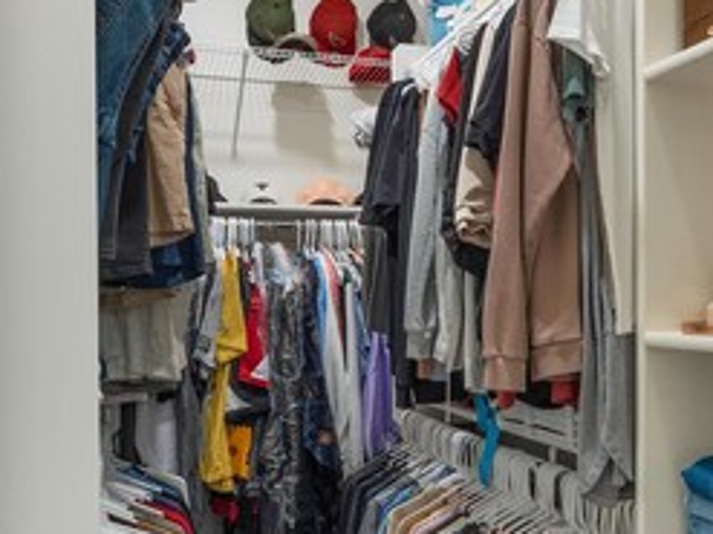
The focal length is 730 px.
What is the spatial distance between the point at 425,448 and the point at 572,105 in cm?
123

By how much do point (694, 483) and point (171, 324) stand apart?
3.80 ft

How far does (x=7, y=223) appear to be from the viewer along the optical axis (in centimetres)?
91

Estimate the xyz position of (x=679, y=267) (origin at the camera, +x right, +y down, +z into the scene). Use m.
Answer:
(0.49, 0.01, 1.13)

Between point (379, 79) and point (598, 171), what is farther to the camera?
point (379, 79)

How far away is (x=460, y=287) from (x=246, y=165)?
162cm

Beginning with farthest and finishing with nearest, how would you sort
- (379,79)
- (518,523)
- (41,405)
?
(379,79) > (518,523) > (41,405)

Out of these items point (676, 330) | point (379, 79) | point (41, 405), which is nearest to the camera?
point (41, 405)

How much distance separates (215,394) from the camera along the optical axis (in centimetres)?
234

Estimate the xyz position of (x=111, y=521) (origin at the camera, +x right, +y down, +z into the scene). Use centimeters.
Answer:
(-49, 50, 137)

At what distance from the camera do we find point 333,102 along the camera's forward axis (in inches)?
120

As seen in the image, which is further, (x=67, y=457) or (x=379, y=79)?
(x=379, y=79)

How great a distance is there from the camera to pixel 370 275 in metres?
2.02

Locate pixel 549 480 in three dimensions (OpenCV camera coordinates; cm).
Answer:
(42, 47, 157)

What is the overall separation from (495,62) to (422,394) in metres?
0.94

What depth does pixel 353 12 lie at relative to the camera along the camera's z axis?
9.40ft

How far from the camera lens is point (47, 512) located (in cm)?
91

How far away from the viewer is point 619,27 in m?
1.25

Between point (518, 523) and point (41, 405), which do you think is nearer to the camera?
point (41, 405)

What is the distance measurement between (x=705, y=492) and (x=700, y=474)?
1.0 inches

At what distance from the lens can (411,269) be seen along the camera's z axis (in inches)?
65.3

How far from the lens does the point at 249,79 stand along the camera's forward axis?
114 inches

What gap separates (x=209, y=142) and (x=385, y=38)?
80 centimetres
